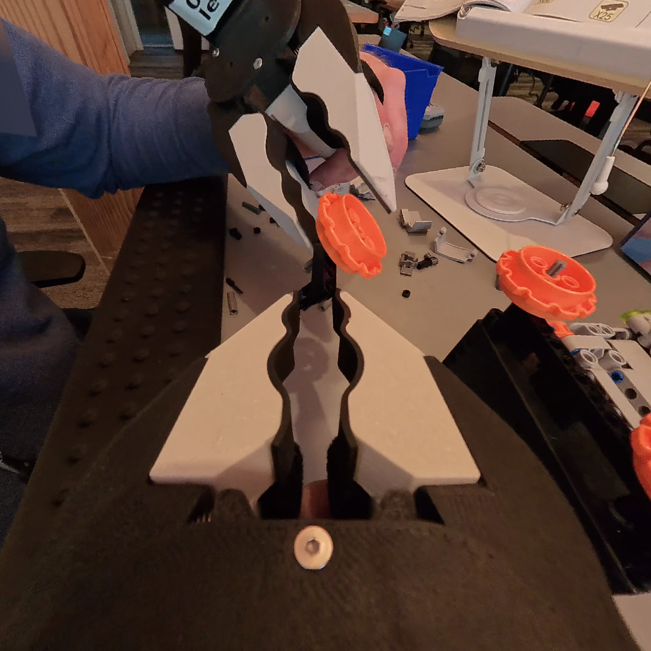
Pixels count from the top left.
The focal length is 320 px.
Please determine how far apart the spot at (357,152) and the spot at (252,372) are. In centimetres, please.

11.2 cm

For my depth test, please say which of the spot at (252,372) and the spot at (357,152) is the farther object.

the spot at (357,152)

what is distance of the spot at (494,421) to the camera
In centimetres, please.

7.6 cm

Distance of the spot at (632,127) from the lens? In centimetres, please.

237.5 cm

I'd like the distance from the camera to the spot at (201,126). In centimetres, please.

30.2 cm

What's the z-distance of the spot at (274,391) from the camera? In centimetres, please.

8.2 cm

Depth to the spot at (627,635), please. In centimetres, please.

4.6 cm

